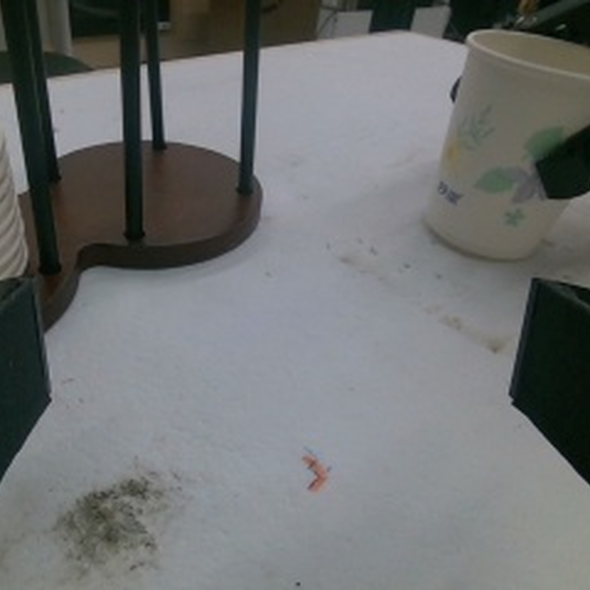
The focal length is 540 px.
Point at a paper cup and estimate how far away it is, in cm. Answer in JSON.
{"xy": [539, 84], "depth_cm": 19.1}
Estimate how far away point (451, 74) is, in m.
0.513
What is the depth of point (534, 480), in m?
0.149
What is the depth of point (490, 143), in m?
0.212
